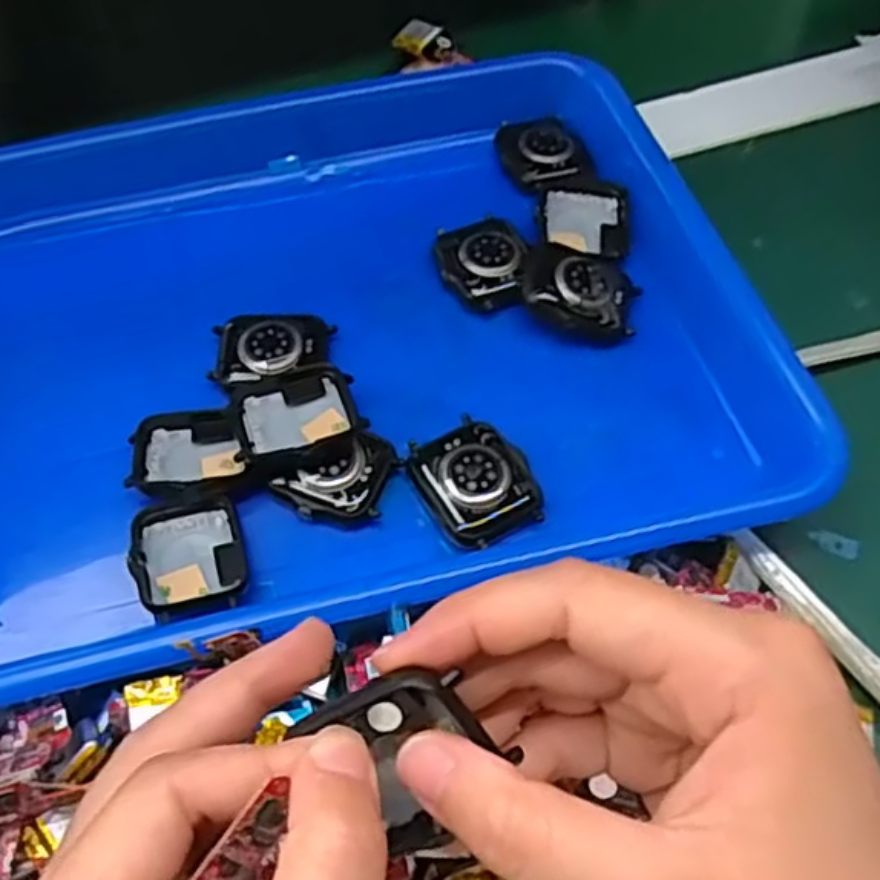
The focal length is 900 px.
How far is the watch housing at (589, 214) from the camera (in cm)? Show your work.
Edges: (538, 219), (628, 219)
Real size: about 3.8 cm
Size in pixels = 628 - 538 = 90 px
Distance from the camera = focal length * real size / size in pixels = 900 * 3.8 / 90 = 38.0 cm
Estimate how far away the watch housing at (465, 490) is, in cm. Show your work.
Edges: (463, 418), (520, 529)
Real size: about 4.3 cm
Size in pixels = sqrt((520 - 463)^2 + (529 - 418)^2) = 125 px
Distance from the camera = focal length * real size / size in pixels = 900 * 4.3 / 125 = 31.0 cm
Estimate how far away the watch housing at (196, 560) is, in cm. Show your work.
Edges: (129, 571), (245, 543)
Real size: about 4.0 cm
Size in pixels = sqrt((245 - 129)^2 + (571 - 543)^2) = 119 px
Distance from the camera = focal length * real size / size in pixels = 900 * 4.0 / 119 = 30.3 cm
